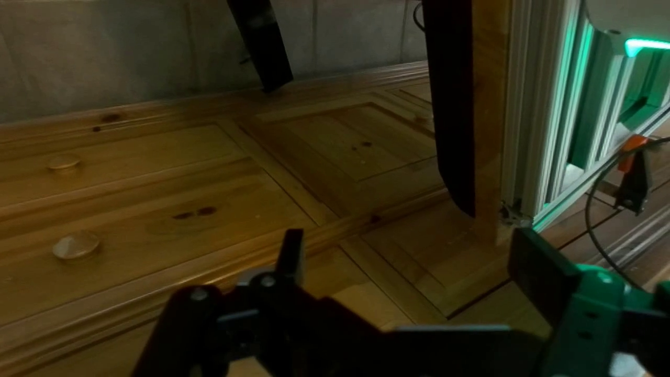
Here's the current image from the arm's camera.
Guess how far the spot at pixel (620, 67) is from the lens. (in meters) Round it. Reply in plain English.
Answer: The distance from the camera to the spot at pixel (620, 67) is 0.34 meters.
How far apart are the spot at pixel (4, 51) and the spot at pixel (306, 120) in real space, point to point? (in meters) Round it. Reply in plain English.
Answer: Straight-line distance, the spot at pixel (4, 51) to the spot at pixel (306, 120): 0.54 meters.
Which is nearer to us in this shot, the spot at pixel (516, 42) or the spot at pixel (306, 120)? Reply in plain English.
Answer: Looking at the spot at pixel (516, 42) and the spot at pixel (306, 120), what sits nearer the lens is the spot at pixel (516, 42).
Nearer to camera: the spot at pixel (101, 117), or the spot at pixel (74, 279)? Reply in plain English.
Answer: Of the two, the spot at pixel (101, 117) and the spot at pixel (74, 279), the one nearest the camera is the spot at pixel (74, 279).
The spot at pixel (405, 145) is how far from the camera? (in meters) Round it. Reply in plain English.
Answer: Seen from the camera, the spot at pixel (405, 145) lies at a depth of 0.74 meters.
